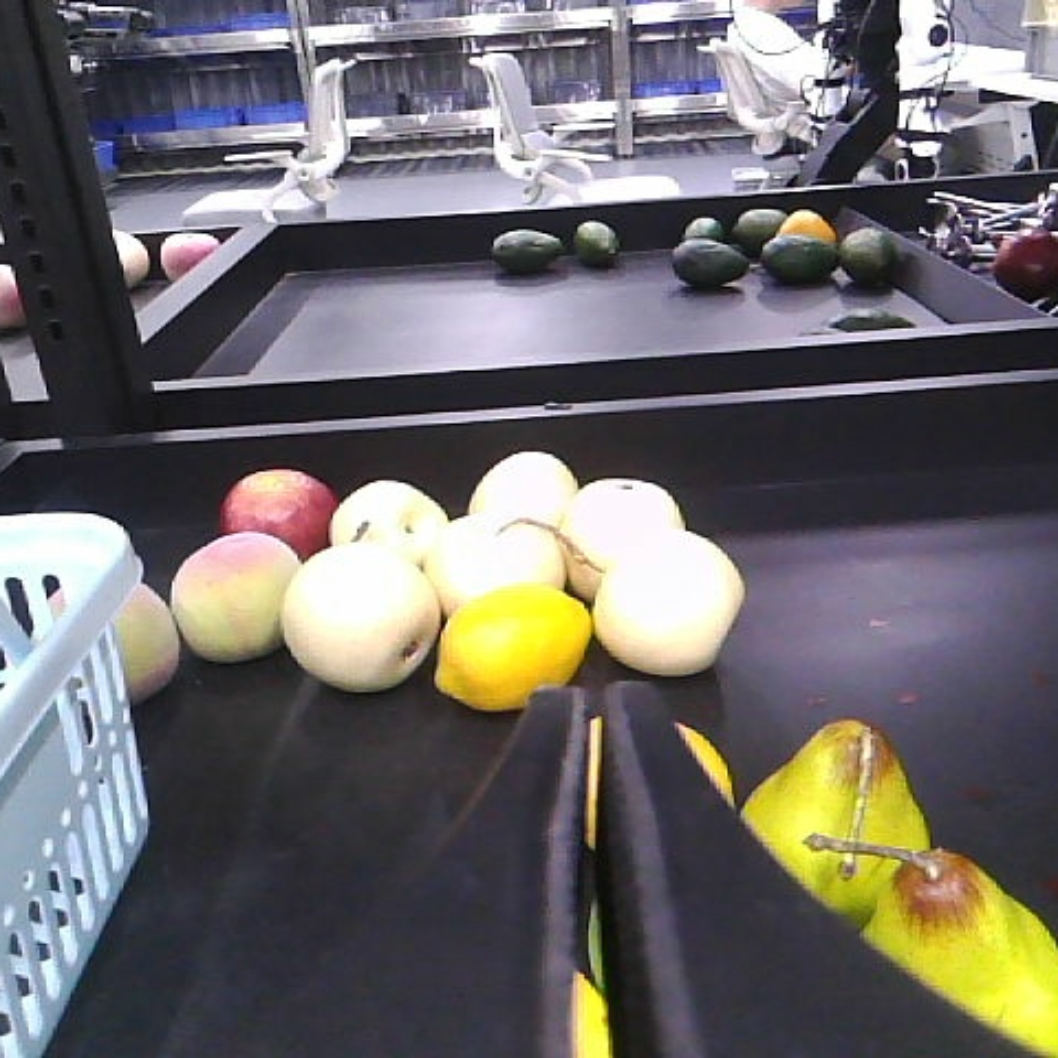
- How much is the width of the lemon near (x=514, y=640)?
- 79 mm.
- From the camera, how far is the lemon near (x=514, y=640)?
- 575 mm.
